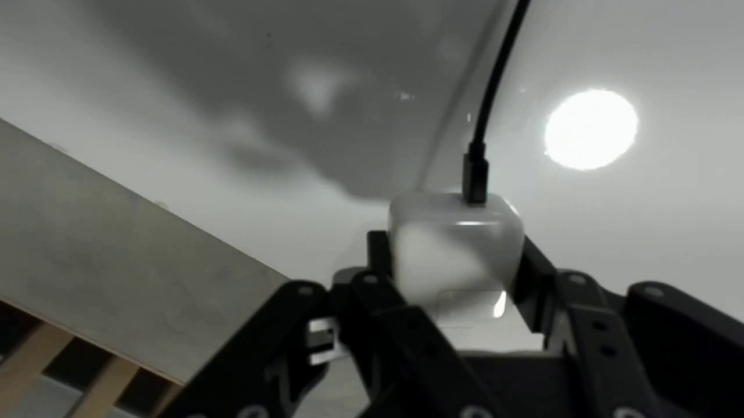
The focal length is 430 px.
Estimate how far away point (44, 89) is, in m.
0.187
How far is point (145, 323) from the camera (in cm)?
27.4
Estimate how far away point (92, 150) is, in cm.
20.3
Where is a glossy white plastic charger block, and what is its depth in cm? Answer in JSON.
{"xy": [455, 241], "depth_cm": 14.0}
